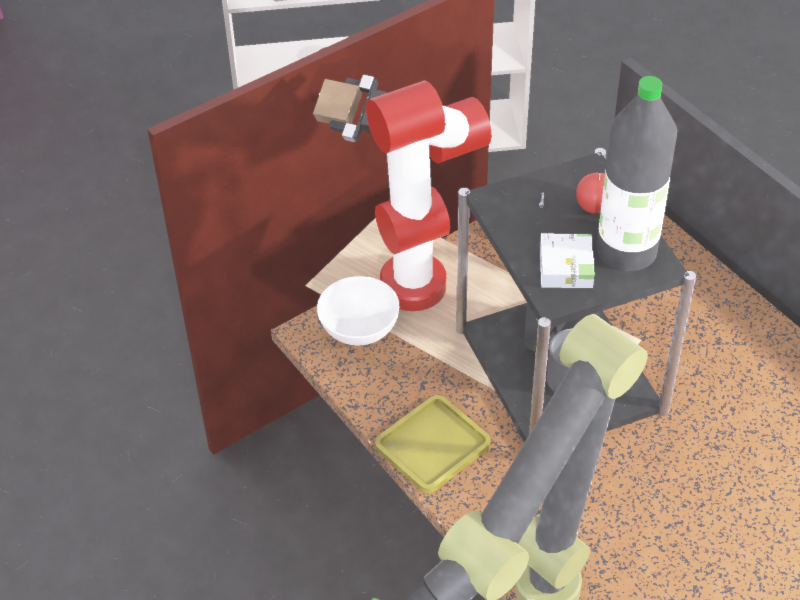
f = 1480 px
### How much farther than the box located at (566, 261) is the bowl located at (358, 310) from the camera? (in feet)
The distance from the camera to the bowl located at (358, 310) exceeds that to the box located at (566, 261) by 1.3 feet.

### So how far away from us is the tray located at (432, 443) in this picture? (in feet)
The image puts the tray located at (432, 443) at a depth of 7.6 feet.

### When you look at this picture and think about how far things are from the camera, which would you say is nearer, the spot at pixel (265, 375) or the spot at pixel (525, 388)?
In the comparison between the spot at pixel (265, 375) and the spot at pixel (525, 388), the closer to the camera is the spot at pixel (525, 388).

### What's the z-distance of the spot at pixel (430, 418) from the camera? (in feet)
Seen from the camera, the spot at pixel (430, 418) lies at a depth of 7.7 feet.

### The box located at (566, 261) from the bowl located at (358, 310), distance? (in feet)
The estimated distance from the bowl located at (358, 310) to the box located at (566, 261) is 1.7 feet.

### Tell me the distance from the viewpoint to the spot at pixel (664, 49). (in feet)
The spot at pixel (664, 49) has a depth from the camera of 13.4 feet.

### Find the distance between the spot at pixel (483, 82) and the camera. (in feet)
The distance between the lens and the spot at pixel (483, 82) is 9.7 feet.

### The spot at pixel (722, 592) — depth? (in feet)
The spot at pixel (722, 592) has a depth from the camera of 7.0 feet.

